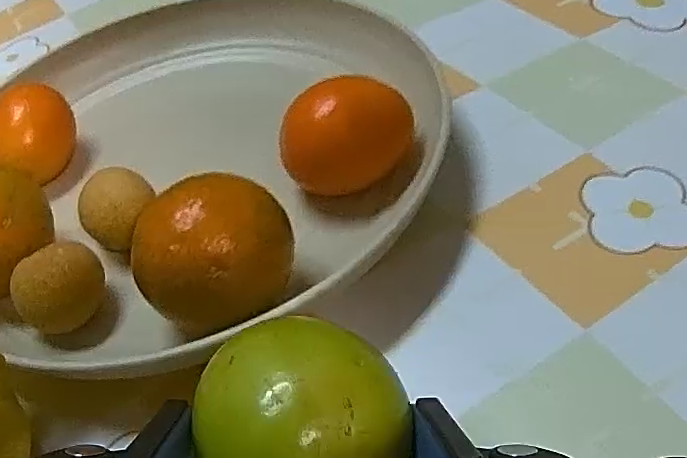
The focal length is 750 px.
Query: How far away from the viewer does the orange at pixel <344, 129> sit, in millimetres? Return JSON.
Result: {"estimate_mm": 224}
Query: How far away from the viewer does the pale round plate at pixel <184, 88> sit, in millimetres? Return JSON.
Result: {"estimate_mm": 306}
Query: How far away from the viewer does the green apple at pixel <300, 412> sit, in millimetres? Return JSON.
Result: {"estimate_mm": 127}
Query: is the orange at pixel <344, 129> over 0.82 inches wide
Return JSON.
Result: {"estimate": true}
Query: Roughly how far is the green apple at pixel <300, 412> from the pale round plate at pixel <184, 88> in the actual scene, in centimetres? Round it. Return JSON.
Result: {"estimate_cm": 21}
